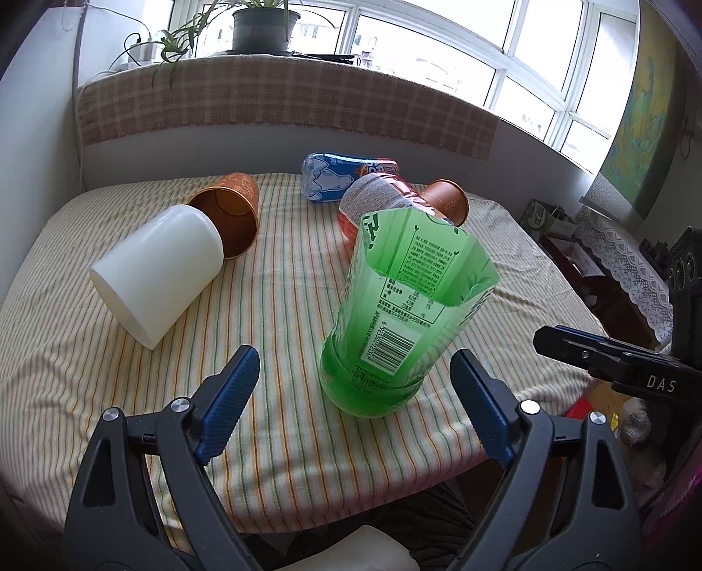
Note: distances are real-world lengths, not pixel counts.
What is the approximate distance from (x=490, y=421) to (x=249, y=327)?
0.17 m

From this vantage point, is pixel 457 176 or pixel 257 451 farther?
pixel 457 176

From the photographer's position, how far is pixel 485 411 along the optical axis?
74 millimetres

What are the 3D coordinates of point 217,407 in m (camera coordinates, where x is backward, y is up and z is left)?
(-0.070, -0.040, 0.042)

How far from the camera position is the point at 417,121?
468mm

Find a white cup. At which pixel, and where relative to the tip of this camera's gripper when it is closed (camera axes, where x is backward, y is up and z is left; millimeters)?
(162, 268), offset (-9, 41, 118)

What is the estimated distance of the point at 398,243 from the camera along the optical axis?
125mm

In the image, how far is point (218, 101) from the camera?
1.135 feet

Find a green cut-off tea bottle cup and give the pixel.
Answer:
(386,334)

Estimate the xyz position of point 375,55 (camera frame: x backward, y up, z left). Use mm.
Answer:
(-919, 1013, -106)

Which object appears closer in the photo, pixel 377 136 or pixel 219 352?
pixel 219 352

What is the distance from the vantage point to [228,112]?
36.6 cm

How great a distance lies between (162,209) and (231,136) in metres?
0.21

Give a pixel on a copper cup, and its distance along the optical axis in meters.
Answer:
(233,215), 0.280 meters

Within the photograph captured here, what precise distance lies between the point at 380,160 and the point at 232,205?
20.1 centimetres

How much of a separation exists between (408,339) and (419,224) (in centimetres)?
5.4

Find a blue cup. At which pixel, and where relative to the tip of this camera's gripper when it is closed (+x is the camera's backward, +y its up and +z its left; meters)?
(334, 176), offset (-0.176, 0.156, 0.021)

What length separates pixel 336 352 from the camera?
0.435 feet

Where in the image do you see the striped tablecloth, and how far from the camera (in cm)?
(285, 439), 13.6 cm

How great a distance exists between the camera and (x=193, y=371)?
0.15 m

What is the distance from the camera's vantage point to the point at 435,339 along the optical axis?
9.6 cm

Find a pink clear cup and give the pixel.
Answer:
(377, 198)

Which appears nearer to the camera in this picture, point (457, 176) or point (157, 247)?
point (157, 247)
